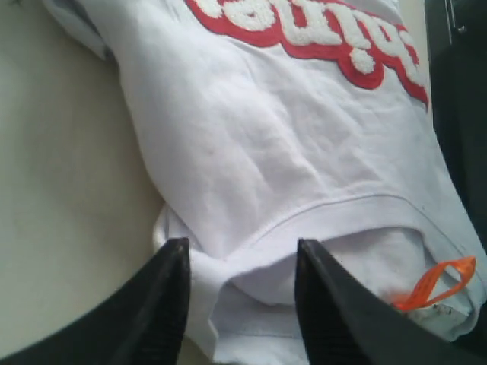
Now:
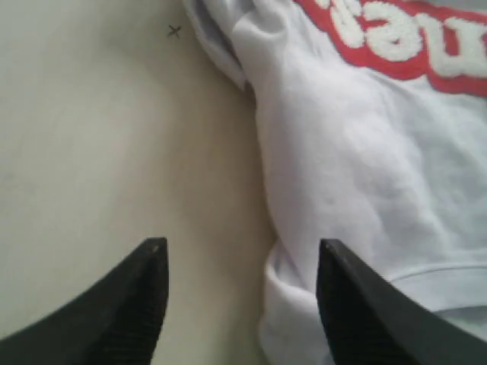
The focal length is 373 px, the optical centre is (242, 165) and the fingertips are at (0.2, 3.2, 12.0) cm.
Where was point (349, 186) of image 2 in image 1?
[224, 138]
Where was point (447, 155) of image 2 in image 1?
[308, 109]
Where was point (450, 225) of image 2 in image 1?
[322, 168]
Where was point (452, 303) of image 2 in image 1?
[338, 231]
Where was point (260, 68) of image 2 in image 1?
[116, 26]
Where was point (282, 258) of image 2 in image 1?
[170, 218]
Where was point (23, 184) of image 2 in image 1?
out of view
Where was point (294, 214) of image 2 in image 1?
[174, 170]
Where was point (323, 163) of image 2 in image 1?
[195, 116]
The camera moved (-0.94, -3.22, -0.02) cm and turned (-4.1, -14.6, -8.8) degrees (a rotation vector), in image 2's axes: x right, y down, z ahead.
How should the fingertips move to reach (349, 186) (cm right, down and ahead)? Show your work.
In image 1: (224, 138)
Lens distortion: small
With the camera's turn undone = (224, 138) rotated by (4.1, 14.6, 8.8) degrees = (327, 115)
Disparity in y = 115 - 186 = -71 px
Pixels from centre = 115 - 165 = -50 px
Depth = (focal length * move down - pixels from centre * move ahead) / disparity = (373 * (-3.22) - (-50) * (-0.02)) / (-71) = (-1201.06 - 1) / (-71) = -1202.06 / (-71) = 16.9 cm
Right of the camera = (x - centre x) * depth / focal length = (349 - 242) * 16.9 / 373 = 4.8 cm
Down from the camera = (y - centre y) * depth / focal length = (186 - 165) * 16.9 / 373 = 1.0 cm
Offset = (right, down, depth) - fingertips = (4.8, 1.0, 16.9) - (0.2, 3.2, 12.0) = (4.6, -2.2, 4.9) cm
Between the fingers? no
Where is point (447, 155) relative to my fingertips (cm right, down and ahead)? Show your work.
In image 1: (308, 109)
Lens distortion: small
With the camera's turn undone = (308, 109) rotated by (4.1, 14.6, 8.8) degrees = (425, 95)
Disparity in y = 95 - 155 = -60 px
Pixels from centre = 95 - 165 = -70 px
Depth = (focal length * move down - pixels from centre * move ahead) / disparity = (373 * (-3.22) - (-70) * (-0.02)) / (-60) = (-1201.06 - 1.4) / (-60) = -1202.46 / (-60) = 20.0 cm
Right of the camera ~ 10.8 cm
Down from the camera ~ -0.5 cm
Offset = (right, down, depth) - fingertips = (10.8, -0.5, 20.0) - (0.2, 3.2, 12.0) = (10.6, -3.7, 8.0) cm
Between the fingers? no
